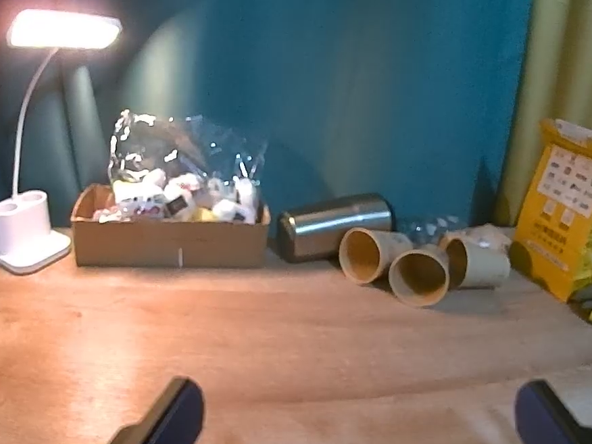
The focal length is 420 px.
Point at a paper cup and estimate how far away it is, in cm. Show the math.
Location: (367, 252)
Opposite edges: (344, 272), (388, 232)
Size in pixels = √((388 - 344)² + (272 - 232)²) = 59 px
Physical size ≈ 8.1 cm
Depth = focal length × physical size / size in pixels = 420 × 8.1 / 59 = 57.7 cm
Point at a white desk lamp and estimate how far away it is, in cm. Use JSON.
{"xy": [26, 242], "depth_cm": 41.7}
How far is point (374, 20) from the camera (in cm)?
51.5
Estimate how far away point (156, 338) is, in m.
0.369
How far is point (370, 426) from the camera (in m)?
0.329
